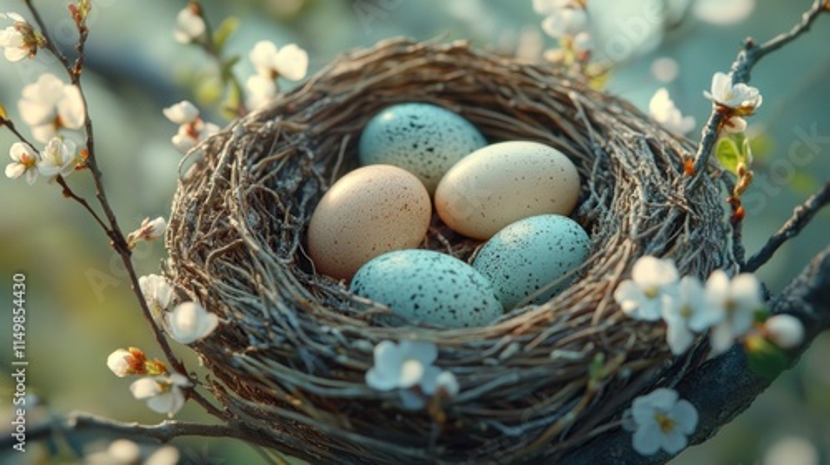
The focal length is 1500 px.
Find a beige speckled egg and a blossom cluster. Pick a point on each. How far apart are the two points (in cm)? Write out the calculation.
Beige speckled egg: pixel (505, 188), depth: about 34.4 cm
Blossom cluster: pixel (701, 306), depth: about 25.7 cm
Offset across the image: about 3.6 cm
Depth offset = 34.4 - 25.7 = 8.7 cm
Distance = sqrt(offset across the image^2 + depth offset^2) = sqrt(3.6^2 + 8.7^2) = 9.4 cm
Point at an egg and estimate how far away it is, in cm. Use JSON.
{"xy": [429, 288], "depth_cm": 30.6}
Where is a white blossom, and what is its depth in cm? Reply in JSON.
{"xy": [732, 306], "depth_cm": 25.5}
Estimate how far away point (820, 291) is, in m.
0.264
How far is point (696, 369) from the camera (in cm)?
29.1
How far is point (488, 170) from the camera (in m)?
0.346
